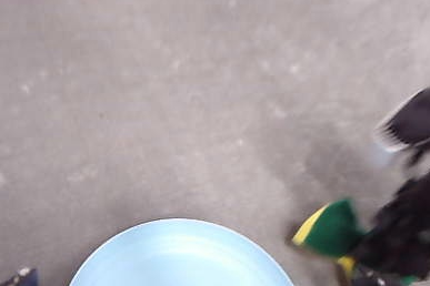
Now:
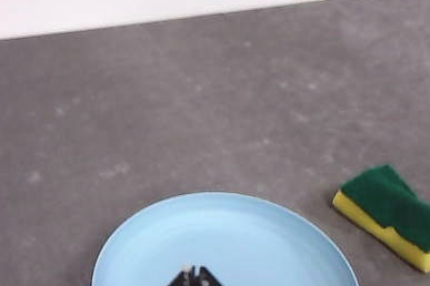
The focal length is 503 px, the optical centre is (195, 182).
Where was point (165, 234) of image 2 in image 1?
[131, 262]
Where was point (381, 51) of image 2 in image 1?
[371, 24]
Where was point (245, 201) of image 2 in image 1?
[212, 229]
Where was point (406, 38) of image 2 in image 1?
[398, 6]
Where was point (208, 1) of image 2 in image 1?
out of view
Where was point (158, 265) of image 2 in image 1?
out of view
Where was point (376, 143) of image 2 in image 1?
[348, 150]
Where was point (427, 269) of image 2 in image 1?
out of view
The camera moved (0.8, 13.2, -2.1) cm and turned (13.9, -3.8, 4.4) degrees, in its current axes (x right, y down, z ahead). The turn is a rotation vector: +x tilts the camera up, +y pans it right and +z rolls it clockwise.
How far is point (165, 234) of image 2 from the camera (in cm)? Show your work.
Match in image 1: (131, 262)
Lens distortion: small
With the camera's turn undone = (131, 262) rotated by (-13.9, 3.8, -4.4) degrees = (173, 398)
Disparity in y = 398 − 234 = 164 px
Pixels from centre = 398 − 182 = 216 px
Depth = (focal length × move down − pixels from centre × move ahead) ÷ disparity = (503 × 13.2 − 216 × (-2.1)) ÷ 164 = (6639.6 − (-453.6)) ÷ 164 = 7093.2 ÷ 164 = 43.3 cm
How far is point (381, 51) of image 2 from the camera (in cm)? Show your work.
Match in image 1: (371, 24)
Lens distortion: small
With the camera's turn undone = (371, 24) rotated by (-13.9, 3.8, -4.4) degrees = (392, 135)
Disparity in y = 135 − 51 = 84 px
Pixels from centre = 135 − 182 = -47 px
Depth = (focal length × move down − pixels from centre × move ahead) ÷ disparity = (503 × 13.2 − (-47) × (-2.1)) ÷ 84 = (6639.6 − 98.7) ÷ 84 = 6540.9 ÷ 84 = 77.9 cm
